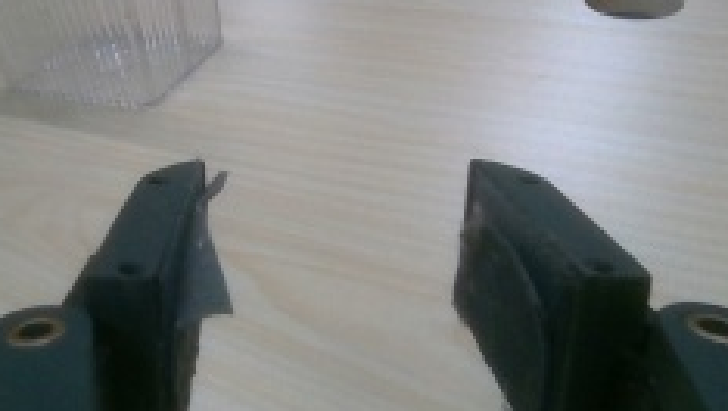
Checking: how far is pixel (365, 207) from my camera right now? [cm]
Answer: ~26.3 centimetres
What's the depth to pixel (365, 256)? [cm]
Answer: ~24.2 centimetres
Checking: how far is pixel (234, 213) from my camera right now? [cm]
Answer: ~26.2 centimetres
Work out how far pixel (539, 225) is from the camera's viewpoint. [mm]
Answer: ~84 millimetres
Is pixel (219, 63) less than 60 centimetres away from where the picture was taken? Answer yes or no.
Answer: yes
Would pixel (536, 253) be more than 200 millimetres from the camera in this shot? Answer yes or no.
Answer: no
